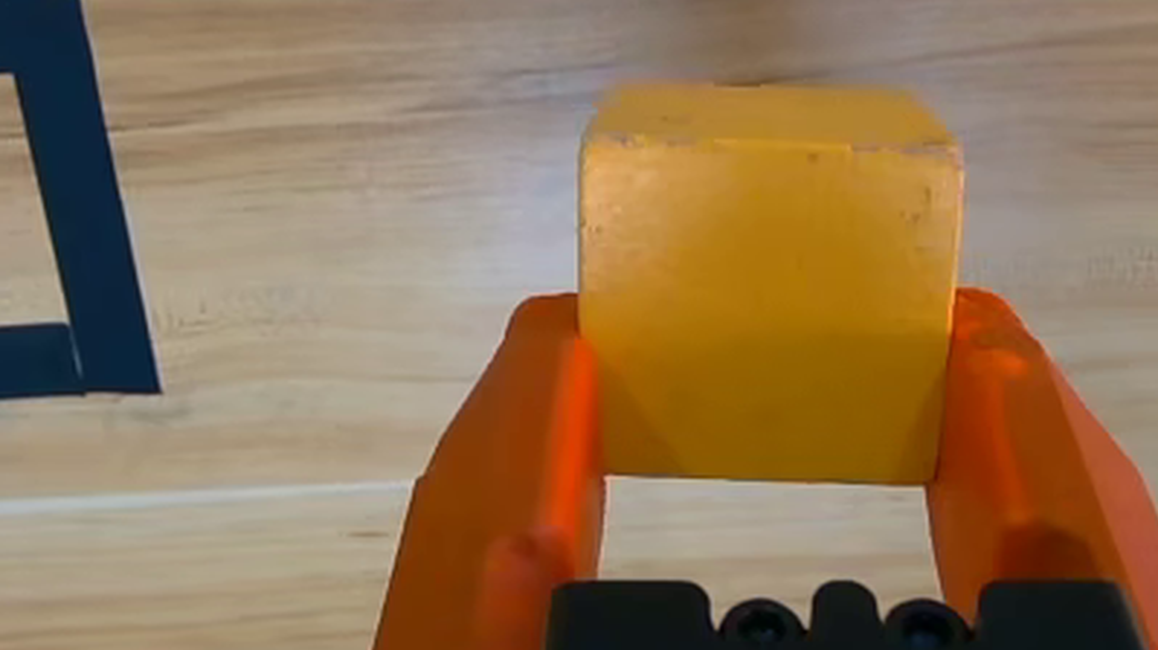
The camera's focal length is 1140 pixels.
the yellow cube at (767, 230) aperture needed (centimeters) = 4.1
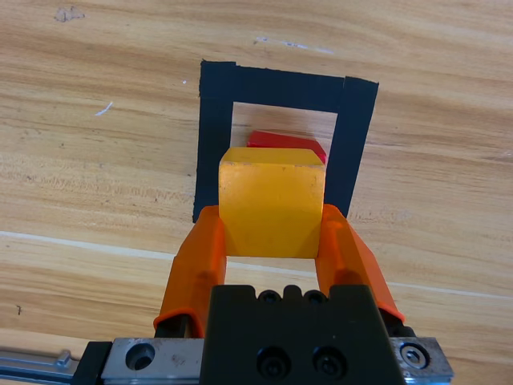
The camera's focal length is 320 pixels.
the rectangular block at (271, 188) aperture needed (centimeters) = 4.1
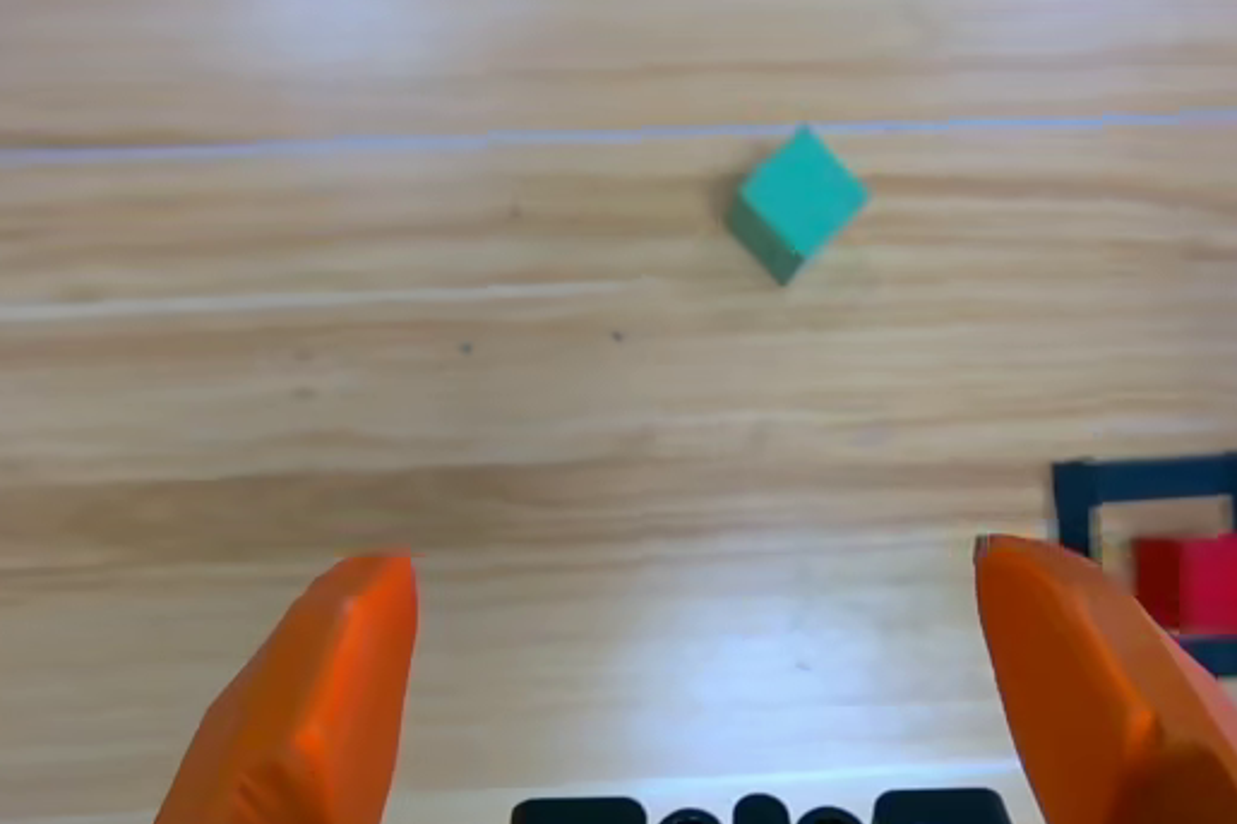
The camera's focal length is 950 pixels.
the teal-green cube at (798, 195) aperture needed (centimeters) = 5.0
